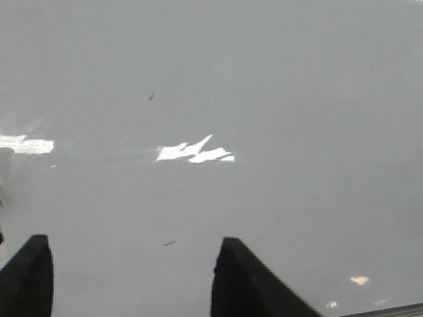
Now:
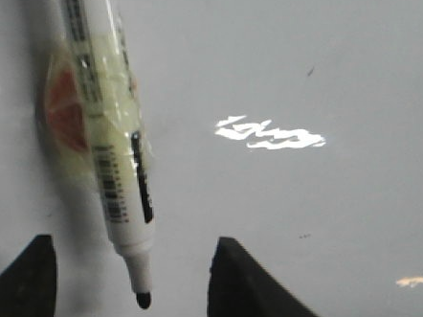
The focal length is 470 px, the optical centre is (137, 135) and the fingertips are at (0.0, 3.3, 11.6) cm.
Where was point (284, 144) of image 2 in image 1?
[137, 161]
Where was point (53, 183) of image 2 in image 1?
out of view
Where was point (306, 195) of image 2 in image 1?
[166, 205]
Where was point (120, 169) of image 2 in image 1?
out of view
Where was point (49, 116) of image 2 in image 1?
out of view
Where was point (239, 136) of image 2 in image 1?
[93, 159]
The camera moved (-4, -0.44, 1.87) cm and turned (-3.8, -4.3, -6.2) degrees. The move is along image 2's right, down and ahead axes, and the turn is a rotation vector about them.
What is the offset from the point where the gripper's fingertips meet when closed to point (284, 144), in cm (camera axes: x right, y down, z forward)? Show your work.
Match in image 1: (137, 161)
Lens distortion: small
With the camera's turn undone = (137, 161) rotated by (3.8, 4.3, 6.2) degrees = (171, 132)
Disparity in x = 171 - 284 = -113 px
Pixels from centre = 171 - 137 = 34 px
Depth = (focal length * move right - pixels from centre * move ahead) / disparity = (470 * (-4) - 34 * 1.87) / (-113) = (-1880 - 63.58) / (-113) = -1943.58 / (-113) = 17.2 cm
Right of the camera = (x - centre x) * depth / focal length = (284 - 137) * 17.2 / 470 = 5.4 cm
Down from the camera = (y - centre y) * depth / focal length = (144 - 135) * 17.2 / 470 = 0.3 cm
Offset = (right, down, depth) - fingertips = (5.4, 0.3, 17.2) - (0.0, 3.3, 11.6) = (5.4, -3.0, 5.6) cm
If I closed now, would that point be between the fingertips? no
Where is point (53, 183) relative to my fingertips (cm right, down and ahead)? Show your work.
Match in image 1: out of view, so can't triangulate
Depth by eye: about 14.1 cm
Right of the camera = (x - centre x) * depth / focal length = (53 - 137) * 14.1 / 470 = -2.5 cm
Down from the camera = (y - centre y) * depth / focal length = (183 - 135) * 14.1 / 470 = 1.4 cm
Offset = (right, down, depth) - fingertips = (-2.5, 1.4, 14.1) - (0.0, 3.3, 11.6) = (-2.5, -1.9, 2.5) cm
If I closed now, would that point be between the fingertips? no
